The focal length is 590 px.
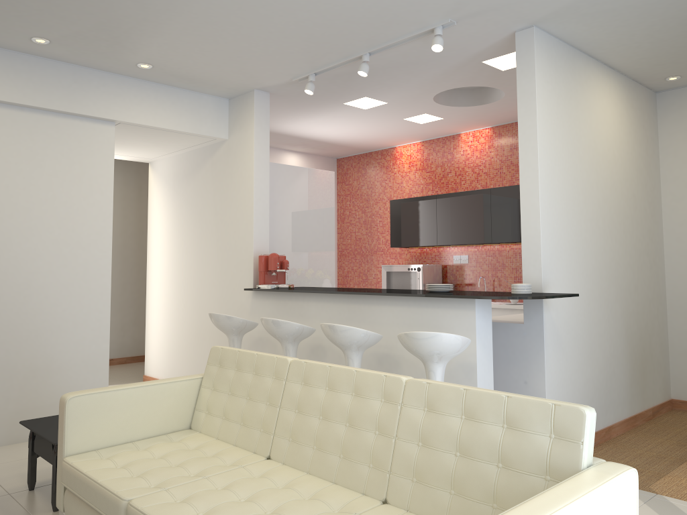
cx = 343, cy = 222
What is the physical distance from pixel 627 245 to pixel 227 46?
154 inches

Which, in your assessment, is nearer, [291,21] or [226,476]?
[226,476]

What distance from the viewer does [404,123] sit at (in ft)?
24.1

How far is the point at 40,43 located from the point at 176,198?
2612 mm

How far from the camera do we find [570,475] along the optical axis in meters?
1.92

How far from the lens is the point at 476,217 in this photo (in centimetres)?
722

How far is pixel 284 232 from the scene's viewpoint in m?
6.31

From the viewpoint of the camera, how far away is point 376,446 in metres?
2.51

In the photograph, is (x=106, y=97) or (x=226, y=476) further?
(x=106, y=97)

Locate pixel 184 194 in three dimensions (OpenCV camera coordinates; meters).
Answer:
(-1.85, -0.33, 6.88)

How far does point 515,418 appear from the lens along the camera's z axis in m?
2.11

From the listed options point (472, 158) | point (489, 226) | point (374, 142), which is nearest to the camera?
point (489, 226)

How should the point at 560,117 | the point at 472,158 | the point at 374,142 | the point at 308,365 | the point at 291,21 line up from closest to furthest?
the point at 308,365 → the point at 291,21 → the point at 560,117 → the point at 472,158 → the point at 374,142

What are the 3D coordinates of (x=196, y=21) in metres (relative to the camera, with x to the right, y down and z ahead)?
(-1.07, -1.46, 4.33)

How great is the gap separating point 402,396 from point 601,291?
3087 millimetres

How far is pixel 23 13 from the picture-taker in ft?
13.7

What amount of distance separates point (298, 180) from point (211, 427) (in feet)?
11.6

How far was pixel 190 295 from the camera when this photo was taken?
6663mm

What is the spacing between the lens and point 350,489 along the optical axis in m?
2.52

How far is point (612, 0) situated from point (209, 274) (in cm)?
452

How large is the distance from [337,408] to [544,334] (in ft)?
6.89

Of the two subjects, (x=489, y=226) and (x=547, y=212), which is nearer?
(x=547, y=212)

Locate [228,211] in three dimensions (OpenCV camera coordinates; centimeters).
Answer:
(-120, -11, 618)
